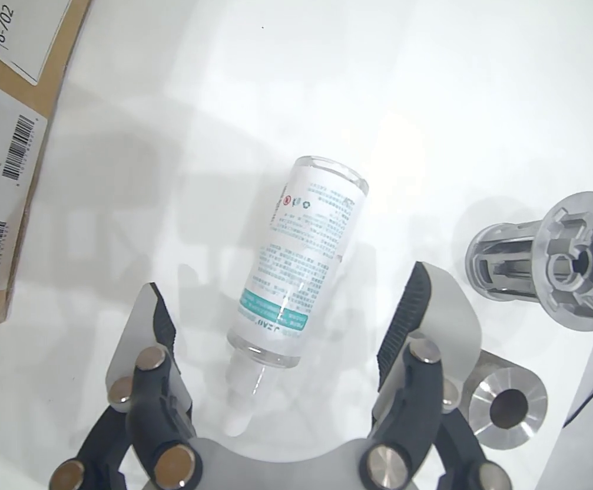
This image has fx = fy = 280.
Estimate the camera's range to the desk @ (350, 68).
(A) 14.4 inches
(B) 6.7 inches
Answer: B
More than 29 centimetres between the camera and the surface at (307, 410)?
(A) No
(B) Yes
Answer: A
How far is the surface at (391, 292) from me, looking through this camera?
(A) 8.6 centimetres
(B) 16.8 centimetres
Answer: B
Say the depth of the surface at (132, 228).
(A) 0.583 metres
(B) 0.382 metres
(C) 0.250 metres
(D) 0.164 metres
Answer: D
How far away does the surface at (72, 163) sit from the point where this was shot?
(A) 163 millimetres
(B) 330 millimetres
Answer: A
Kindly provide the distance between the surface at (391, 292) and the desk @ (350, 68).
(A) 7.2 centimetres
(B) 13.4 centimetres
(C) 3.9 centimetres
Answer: B
